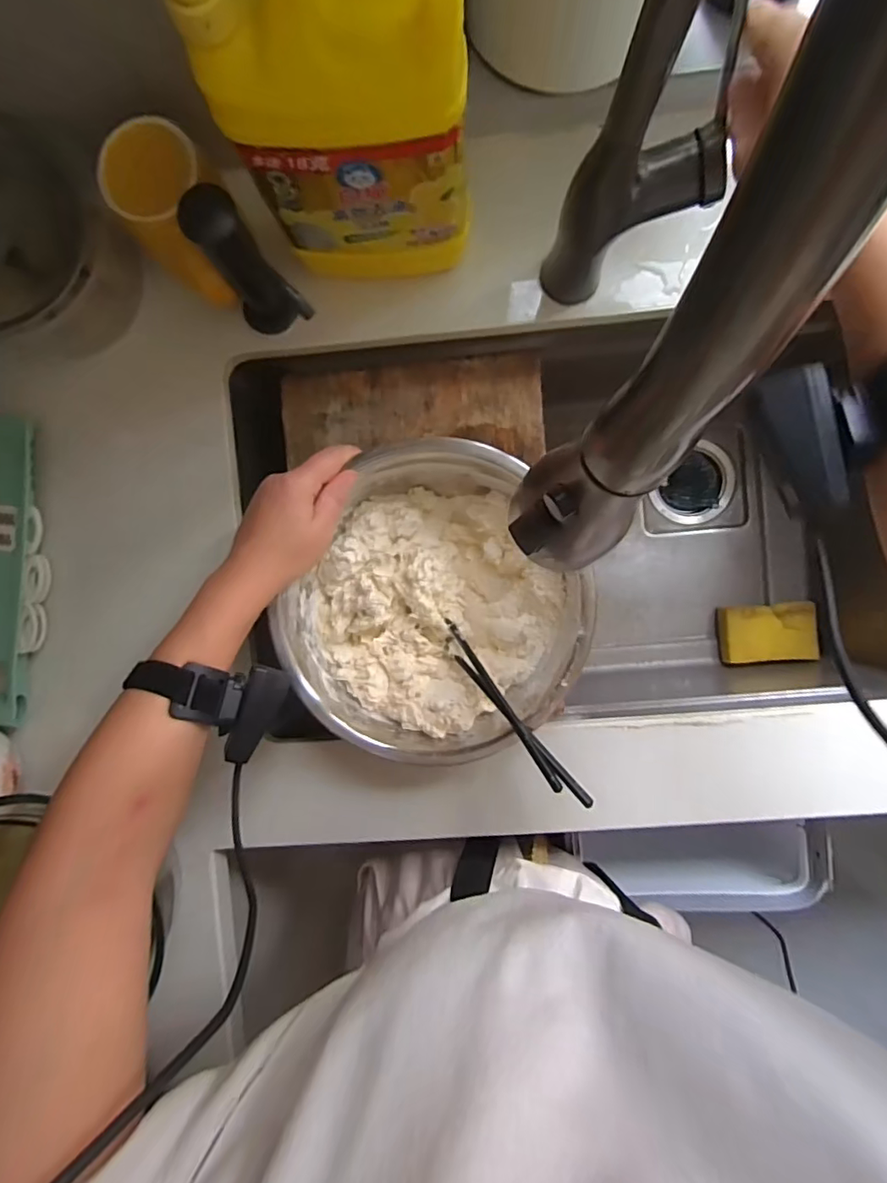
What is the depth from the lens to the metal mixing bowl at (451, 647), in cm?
44.4
